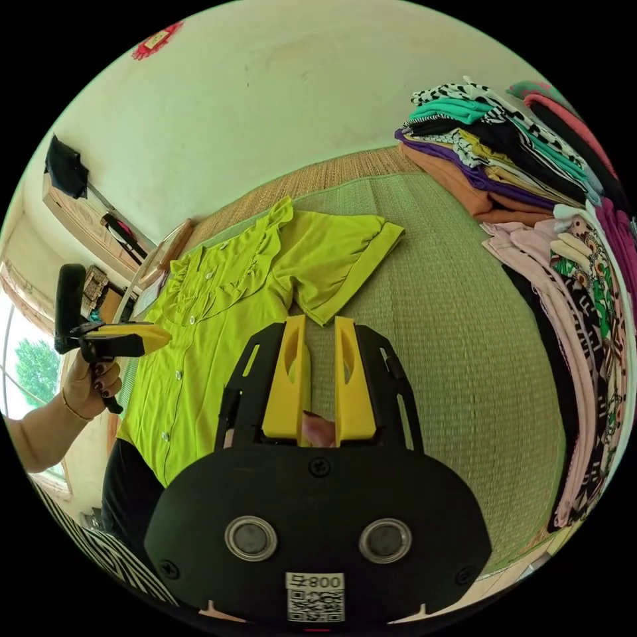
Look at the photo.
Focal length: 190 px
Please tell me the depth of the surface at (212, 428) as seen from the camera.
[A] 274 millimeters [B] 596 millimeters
A
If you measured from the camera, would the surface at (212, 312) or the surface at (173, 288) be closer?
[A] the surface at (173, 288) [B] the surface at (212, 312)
B
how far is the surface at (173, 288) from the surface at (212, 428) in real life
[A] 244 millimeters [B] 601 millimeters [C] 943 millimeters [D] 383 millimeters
B
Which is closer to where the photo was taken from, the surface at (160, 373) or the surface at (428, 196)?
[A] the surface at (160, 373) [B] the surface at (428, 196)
B
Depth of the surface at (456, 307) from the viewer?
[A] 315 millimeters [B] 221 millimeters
B
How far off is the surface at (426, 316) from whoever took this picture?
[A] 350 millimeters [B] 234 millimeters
B
